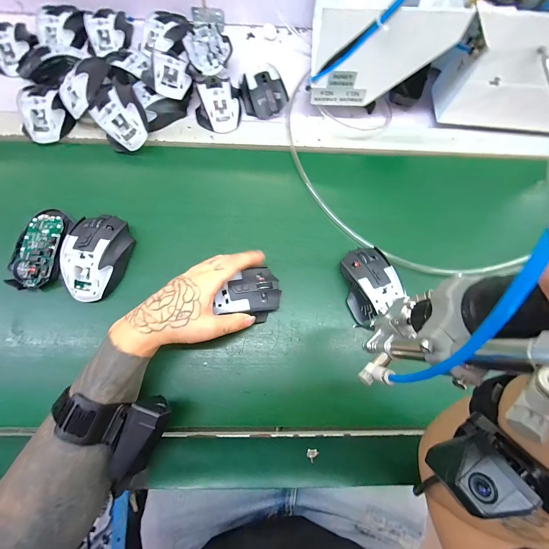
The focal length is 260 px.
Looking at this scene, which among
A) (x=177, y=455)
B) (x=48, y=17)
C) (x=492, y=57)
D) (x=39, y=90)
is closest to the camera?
(x=177, y=455)

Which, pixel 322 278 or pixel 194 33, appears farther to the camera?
pixel 194 33

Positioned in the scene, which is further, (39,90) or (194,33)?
(194,33)

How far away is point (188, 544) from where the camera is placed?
0.363m

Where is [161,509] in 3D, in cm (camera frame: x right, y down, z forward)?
(-17.5, 36.4, 40.2)

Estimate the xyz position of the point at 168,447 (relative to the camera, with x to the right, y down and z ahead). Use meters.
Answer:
(-0.116, 0.190, 0.286)

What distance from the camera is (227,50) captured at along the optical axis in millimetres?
437

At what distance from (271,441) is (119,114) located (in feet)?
1.572

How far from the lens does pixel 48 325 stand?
1.083ft

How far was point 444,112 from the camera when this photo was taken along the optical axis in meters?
0.418

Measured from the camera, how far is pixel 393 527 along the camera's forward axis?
1.255ft

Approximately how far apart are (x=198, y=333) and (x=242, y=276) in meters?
0.092

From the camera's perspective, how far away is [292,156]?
0.413 m

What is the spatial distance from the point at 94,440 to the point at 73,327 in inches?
6.17

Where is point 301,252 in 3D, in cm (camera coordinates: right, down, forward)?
(3.9, -3.2, 37.6)

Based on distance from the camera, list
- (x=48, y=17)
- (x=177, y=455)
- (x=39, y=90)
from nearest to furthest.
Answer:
(x=177, y=455)
(x=39, y=90)
(x=48, y=17)

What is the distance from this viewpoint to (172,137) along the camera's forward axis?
16.60 inches

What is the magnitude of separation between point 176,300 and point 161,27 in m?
0.505

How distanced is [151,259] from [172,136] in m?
0.207

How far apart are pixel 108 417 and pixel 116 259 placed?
0.615 ft

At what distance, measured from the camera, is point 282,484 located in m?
0.283

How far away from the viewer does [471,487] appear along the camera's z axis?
12.8cm

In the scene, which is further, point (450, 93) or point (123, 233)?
point (450, 93)
